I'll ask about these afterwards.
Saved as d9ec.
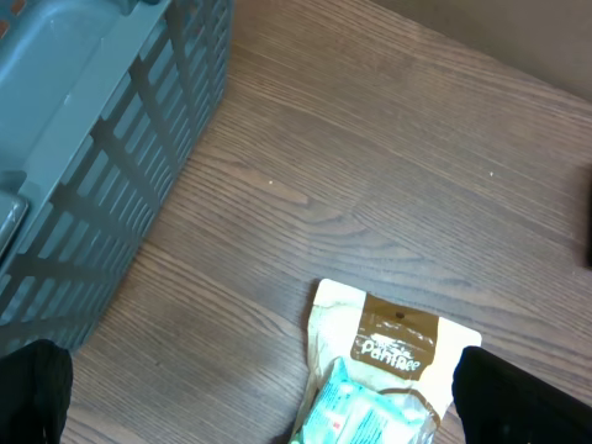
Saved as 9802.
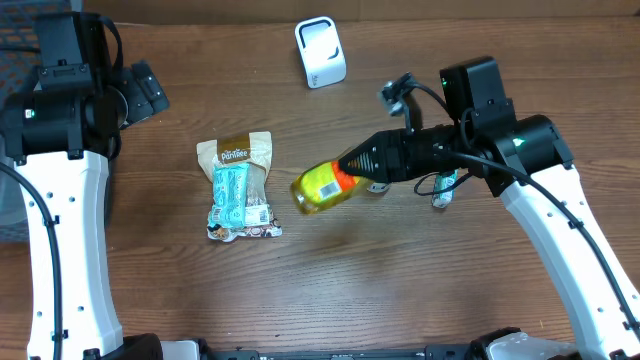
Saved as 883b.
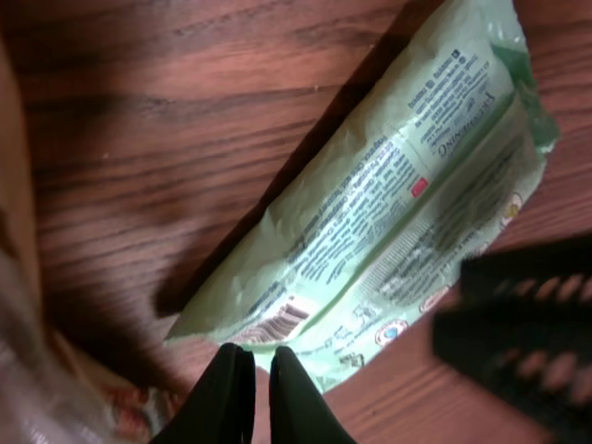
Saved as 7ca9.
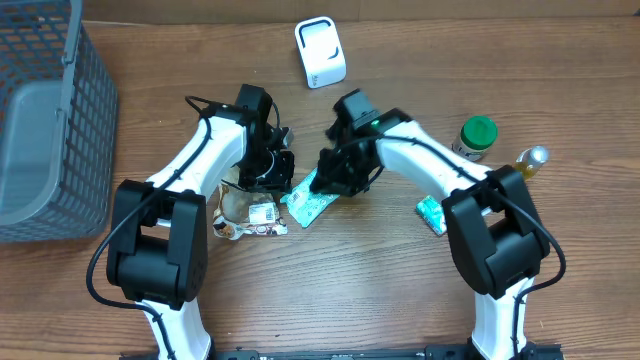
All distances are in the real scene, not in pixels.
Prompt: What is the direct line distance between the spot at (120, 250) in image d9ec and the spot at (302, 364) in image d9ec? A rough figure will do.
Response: 20cm.

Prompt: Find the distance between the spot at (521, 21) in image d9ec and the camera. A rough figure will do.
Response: 44cm.

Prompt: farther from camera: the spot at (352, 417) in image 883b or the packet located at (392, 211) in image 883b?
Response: The spot at (352, 417) in image 883b.

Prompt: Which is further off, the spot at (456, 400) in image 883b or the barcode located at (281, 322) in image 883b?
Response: The spot at (456, 400) in image 883b.

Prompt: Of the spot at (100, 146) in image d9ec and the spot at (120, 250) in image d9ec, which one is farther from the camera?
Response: The spot at (120, 250) in image d9ec.

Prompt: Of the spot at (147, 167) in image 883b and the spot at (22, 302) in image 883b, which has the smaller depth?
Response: The spot at (22, 302) in image 883b.

